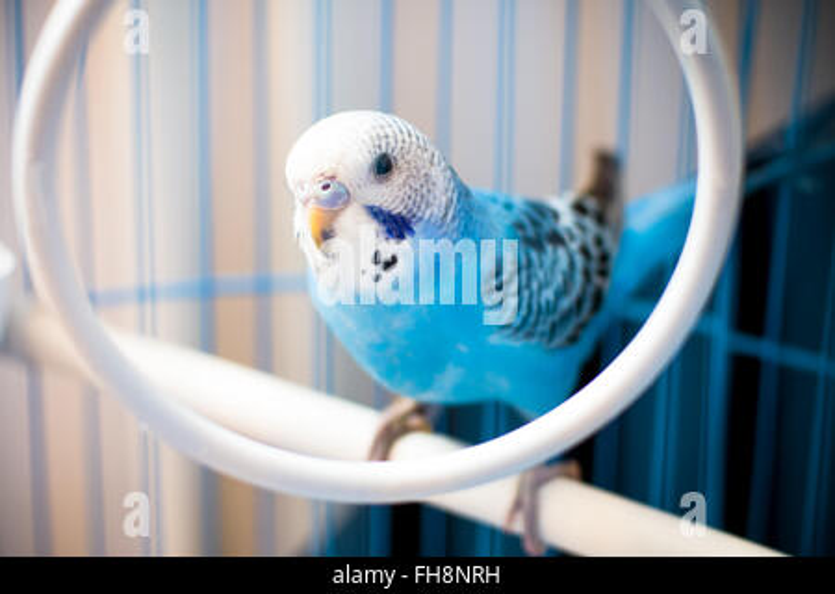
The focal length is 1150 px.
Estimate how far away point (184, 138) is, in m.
0.30
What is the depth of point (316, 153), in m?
0.17
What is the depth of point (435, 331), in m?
0.20
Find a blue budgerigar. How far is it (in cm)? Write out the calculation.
Pixel: (479, 238)
Edges: (297, 208), (609, 316)
Span in the image = √((609 - 297)² + (316 - 208)²) = 330 px
Actual span ≈ 5.8 cm
Distance = focal length · actual span / span in the image = 1150 · 5.8 / 330 = 20.2 cm
